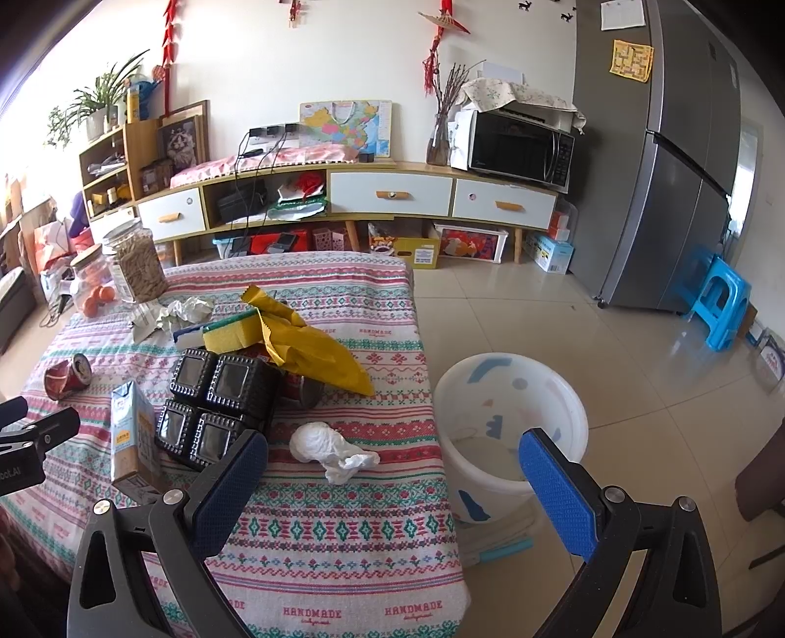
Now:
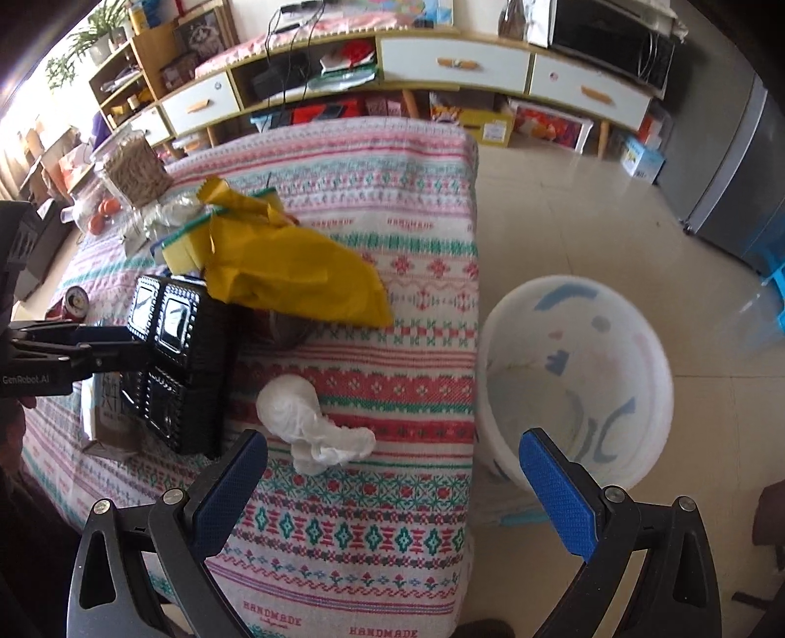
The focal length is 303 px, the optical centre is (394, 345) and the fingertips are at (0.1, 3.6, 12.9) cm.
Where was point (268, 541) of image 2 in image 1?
[304, 546]
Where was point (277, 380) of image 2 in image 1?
[306, 425]
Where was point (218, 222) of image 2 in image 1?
[262, 317]
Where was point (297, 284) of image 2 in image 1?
[320, 360]
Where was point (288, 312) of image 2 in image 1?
[315, 378]
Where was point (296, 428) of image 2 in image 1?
[328, 446]
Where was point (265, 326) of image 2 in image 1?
[295, 390]
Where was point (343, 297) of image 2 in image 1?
[344, 373]
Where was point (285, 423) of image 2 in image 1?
[319, 445]
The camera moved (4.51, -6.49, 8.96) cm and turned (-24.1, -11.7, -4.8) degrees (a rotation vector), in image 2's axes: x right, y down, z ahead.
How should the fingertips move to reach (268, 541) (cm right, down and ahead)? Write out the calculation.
Same point in image 1: (304, 546)
Lens distortion: large, but it mostly cancels out here
Corrected for the turn = (304, 546) rotated by (24.1, 11.7, 4.8) degrees = (369, 387)
Disparity in y = 387 - 541 = -154 px
Pixels from centre = 387 - 345 = 42 px
Depth = (focal length * move down - pixels from centre * move ahead) / disparity = (303 * (-6.49) - 42 * 8.96) / (-154) = (-1966.47 - 376.32) / (-154) = -2342.79 / (-154) = 15.2 cm
Right of the camera ≈ -8.0 cm
Down from the camera ≈ 12.5 cm
Offset = (right, down, depth) - fingertips = (-8.0, 12.5, 15.2) - (0.1, 3.6, 12.9) = (-8.1, 8.9, 2.3) cm
Is that point where the fingertips would close? no
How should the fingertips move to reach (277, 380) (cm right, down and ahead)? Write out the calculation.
Same point in image 1: (306, 425)
Lens distortion: small
Corrected for the turn = (306, 425) rotated by (24.1, 11.7, 4.8) degrees = (371, 290)
Disparity in x = 371 - 277 = 94 px
Pixels from centre = 371 - 394 = -23 px
Depth = (focal length * move right - pixels from centre * move ahead) / disparity = (303 * 4.51 - (-23) * 8.96) / 94 = (1366.53 - (-206.08)) / 94 = 1572.61 / 94 = 16.7 cm
Right of the camera ≈ -6.9 cm
Down from the camera ≈ 2.1 cm
Offset = (right, down, depth) - fingertips = (-6.9, 2.1, 16.7) - (0.1, 3.6, 12.9) = (-7.0, -1.5, 3.8) cm
Is that point where the fingertips would close? no
